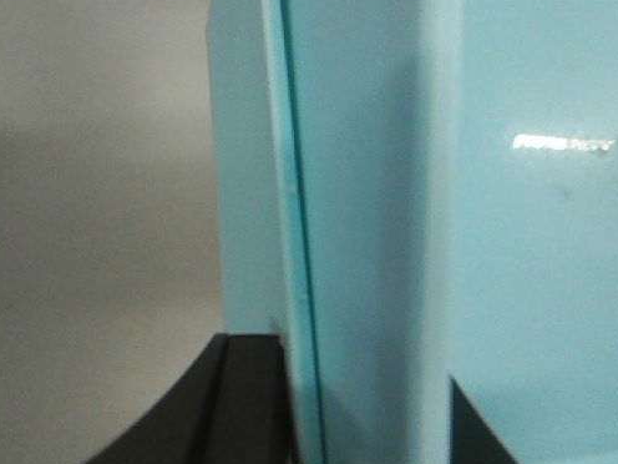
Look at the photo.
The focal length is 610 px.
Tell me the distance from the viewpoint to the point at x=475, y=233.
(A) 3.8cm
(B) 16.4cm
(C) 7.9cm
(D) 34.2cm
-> (B) 16.4cm
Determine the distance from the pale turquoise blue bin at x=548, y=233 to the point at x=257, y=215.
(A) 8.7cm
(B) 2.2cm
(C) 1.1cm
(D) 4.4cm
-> (A) 8.7cm
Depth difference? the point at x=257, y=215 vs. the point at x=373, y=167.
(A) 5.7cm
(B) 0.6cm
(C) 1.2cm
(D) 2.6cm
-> (A) 5.7cm
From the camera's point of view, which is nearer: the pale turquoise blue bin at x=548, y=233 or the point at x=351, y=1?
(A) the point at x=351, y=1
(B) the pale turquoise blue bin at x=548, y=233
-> (A) the point at x=351, y=1
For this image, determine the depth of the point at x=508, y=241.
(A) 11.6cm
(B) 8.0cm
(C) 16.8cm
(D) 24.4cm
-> (C) 16.8cm
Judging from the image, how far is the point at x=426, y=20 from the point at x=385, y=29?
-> 0.8cm
